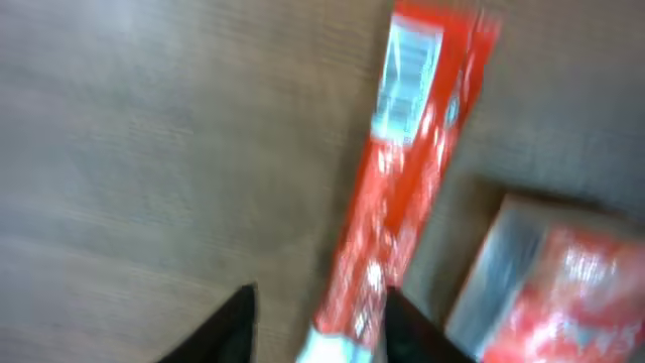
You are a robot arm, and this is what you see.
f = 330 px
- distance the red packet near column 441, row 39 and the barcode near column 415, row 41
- 0.3 inches
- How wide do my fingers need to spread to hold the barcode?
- 0.6 inches
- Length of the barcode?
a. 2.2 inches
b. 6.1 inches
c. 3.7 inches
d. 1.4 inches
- d
